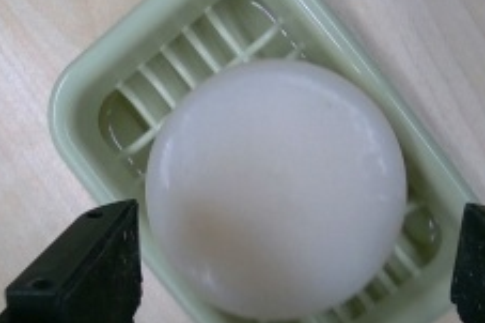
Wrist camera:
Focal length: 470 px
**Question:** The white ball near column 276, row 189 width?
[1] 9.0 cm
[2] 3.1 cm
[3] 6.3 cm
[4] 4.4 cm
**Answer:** [3]

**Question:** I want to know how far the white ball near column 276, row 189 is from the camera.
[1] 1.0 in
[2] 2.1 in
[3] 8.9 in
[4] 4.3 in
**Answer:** [4]

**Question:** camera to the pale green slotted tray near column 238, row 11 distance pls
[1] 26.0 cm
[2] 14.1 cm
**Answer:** [2]

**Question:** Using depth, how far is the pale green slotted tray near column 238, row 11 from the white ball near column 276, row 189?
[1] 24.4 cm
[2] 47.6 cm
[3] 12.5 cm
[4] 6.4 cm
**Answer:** [4]

